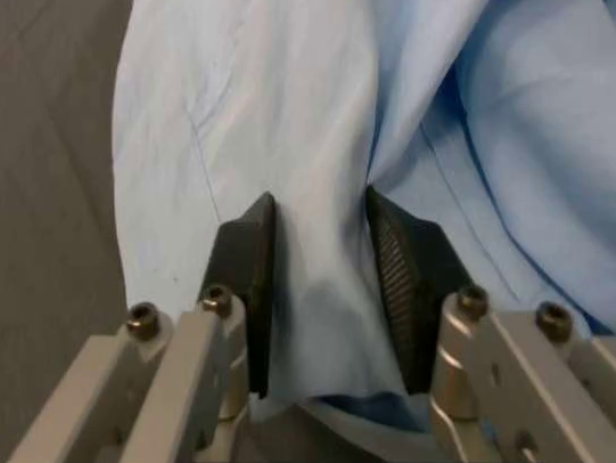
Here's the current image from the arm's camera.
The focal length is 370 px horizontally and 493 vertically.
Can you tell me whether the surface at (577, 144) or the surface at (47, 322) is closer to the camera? The surface at (577, 144), I think.
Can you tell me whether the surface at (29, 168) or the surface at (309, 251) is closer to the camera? The surface at (309, 251), I think.
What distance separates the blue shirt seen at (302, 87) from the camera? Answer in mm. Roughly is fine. Approximately 151 millimetres.
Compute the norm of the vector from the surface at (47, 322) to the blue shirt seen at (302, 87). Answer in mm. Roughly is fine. Straight line: 181 millimetres.
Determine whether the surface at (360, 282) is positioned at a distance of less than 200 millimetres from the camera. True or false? True.
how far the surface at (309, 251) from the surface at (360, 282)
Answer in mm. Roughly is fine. Roughly 20 millimetres in a straight line.
